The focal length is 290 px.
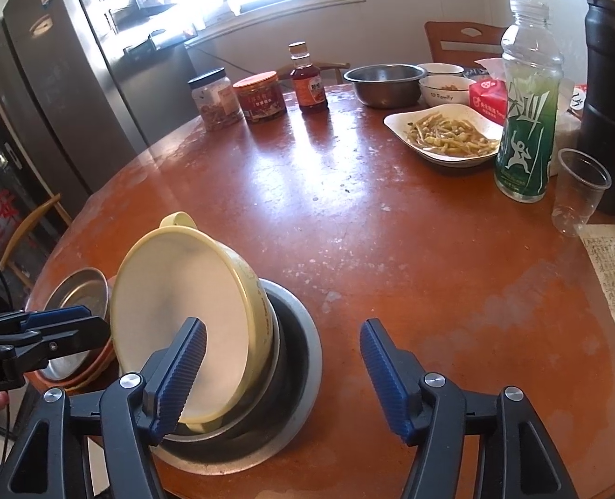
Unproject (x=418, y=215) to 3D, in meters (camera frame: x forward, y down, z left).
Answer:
(0.281, -0.034, -0.115)

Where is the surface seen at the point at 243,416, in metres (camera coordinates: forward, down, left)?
(0.128, 0.086, 0.031)

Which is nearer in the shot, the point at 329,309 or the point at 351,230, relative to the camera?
the point at 329,309

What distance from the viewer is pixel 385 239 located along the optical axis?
0.885ft

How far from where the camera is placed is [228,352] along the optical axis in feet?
0.485

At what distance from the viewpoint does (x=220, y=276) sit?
0.157 m

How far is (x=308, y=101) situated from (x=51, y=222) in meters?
1.825

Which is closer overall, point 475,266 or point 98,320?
point 98,320

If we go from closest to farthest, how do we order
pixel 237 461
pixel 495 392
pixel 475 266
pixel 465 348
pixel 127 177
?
1. pixel 237 461
2. pixel 495 392
3. pixel 465 348
4. pixel 475 266
5. pixel 127 177

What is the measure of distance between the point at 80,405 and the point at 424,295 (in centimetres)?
22.9

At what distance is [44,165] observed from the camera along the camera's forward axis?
1.028 metres

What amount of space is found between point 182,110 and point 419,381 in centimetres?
142.8

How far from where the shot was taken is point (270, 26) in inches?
41.90

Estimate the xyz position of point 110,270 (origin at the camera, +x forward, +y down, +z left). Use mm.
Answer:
(337, 31, 277)

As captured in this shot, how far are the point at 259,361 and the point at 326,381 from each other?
7.7 centimetres

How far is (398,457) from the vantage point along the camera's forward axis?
0.459 ft

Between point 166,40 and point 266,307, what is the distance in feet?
3.969

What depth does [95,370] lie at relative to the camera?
0.623 ft

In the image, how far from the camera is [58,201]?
95.3cm

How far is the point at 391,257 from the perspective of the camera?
0.832 ft

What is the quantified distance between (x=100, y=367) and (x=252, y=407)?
17.2 cm

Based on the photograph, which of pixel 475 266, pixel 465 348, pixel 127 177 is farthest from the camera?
pixel 127 177

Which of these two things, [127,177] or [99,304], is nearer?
[99,304]
